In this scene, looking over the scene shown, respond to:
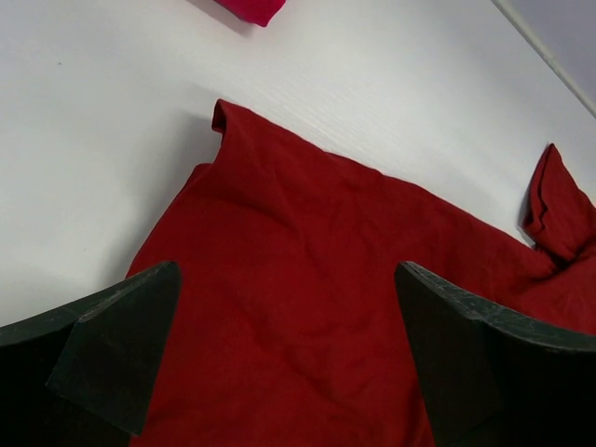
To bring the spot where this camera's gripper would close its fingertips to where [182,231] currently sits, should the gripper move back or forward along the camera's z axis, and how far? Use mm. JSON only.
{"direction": "forward", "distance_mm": 61}

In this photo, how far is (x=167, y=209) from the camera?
227 millimetres

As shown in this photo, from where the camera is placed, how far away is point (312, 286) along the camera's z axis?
25.1 cm

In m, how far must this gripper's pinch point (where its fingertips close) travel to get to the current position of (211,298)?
0.085

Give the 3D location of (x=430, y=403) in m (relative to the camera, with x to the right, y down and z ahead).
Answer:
(0.041, 0.055, 0.113)

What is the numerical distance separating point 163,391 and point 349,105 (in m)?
0.249

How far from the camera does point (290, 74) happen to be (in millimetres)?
281

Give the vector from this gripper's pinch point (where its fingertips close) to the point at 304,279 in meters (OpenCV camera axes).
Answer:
(0.009, 0.019, 0.100)

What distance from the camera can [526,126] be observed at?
432 mm

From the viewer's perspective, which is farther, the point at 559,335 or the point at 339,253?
the point at 339,253

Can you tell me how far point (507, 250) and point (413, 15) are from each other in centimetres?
25.2

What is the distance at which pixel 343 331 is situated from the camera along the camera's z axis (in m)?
0.258

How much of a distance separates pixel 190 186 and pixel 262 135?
0.059 metres

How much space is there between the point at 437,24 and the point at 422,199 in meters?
0.196

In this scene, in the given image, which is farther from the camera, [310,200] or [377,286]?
[377,286]

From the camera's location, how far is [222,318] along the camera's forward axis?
219 millimetres

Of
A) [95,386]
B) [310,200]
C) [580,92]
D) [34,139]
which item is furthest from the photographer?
[580,92]

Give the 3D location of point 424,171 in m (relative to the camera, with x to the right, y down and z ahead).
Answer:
(0.115, -0.053, 0.339)

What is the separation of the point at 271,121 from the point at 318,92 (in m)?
0.052

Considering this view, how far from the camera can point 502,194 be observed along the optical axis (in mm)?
394

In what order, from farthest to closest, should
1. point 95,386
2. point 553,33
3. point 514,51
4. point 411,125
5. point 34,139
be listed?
point 553,33
point 514,51
point 411,125
point 34,139
point 95,386

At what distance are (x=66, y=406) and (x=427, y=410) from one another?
102mm

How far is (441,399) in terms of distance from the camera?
10.4 centimetres

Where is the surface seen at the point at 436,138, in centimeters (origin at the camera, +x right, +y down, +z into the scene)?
(13.2, -8.8, 35.2)

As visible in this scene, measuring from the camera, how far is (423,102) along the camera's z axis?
34.9 cm

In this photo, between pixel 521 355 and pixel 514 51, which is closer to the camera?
pixel 521 355

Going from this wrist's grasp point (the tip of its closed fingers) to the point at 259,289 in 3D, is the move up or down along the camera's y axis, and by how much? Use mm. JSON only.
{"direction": "down", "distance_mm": 22}
